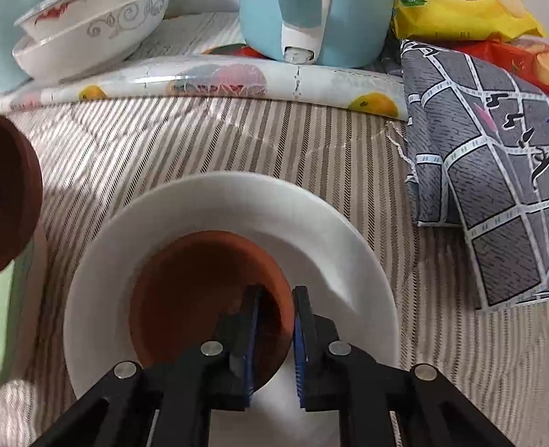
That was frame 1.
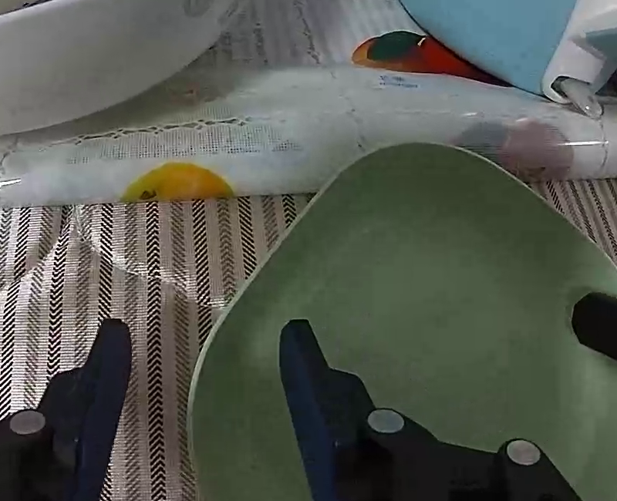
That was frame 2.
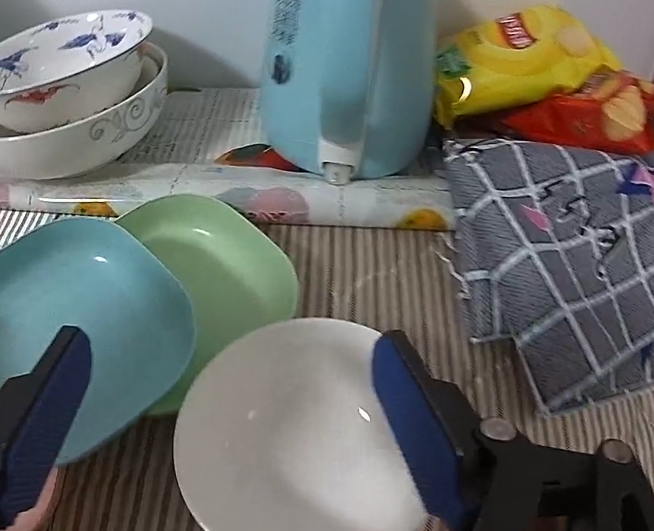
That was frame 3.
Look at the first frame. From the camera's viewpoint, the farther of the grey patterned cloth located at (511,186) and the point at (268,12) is the point at (268,12).
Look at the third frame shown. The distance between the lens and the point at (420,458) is 9.2 cm.
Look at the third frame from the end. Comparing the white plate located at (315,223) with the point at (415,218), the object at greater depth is the point at (415,218).
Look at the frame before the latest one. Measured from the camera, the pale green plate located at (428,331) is 15.6 cm away.
